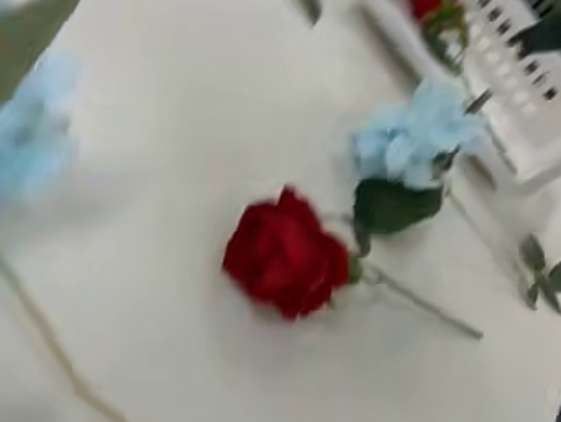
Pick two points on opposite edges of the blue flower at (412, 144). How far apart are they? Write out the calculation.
Physical size ≈ 10.9 cm
Endpoints: (370, 176), (462, 107)
Apparent size = √((462 - 370)² + (176 - 107)²) = 115 px
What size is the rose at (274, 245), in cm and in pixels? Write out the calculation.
Physical size ≈ 8.6 cm
Endpoints: (242, 213), (328, 299)
Apparent size = √((328 - 242)² + (299 - 213)²) = 122 px
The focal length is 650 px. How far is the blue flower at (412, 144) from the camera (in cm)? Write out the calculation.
Distance = focal length · physical size / apparent size = 650 · 10.9 / 115 = 61.6 cm
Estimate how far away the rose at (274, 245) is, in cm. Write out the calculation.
Distance = focal length · physical size / apparent size = 650 · 8.6 / 122 = 45.8 cm
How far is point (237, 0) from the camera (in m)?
0.65
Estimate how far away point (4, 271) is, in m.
0.36
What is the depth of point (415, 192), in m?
0.62
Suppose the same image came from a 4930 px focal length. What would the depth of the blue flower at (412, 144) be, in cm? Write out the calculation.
Distance = focal length · physical size / apparent size = 4930 · 10.9 / 115 = 467.3 cm
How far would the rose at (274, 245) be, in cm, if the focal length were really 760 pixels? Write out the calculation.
Distance = focal length · physical size / apparent size = 760 · 8.6 / 122 = 53.6 cm
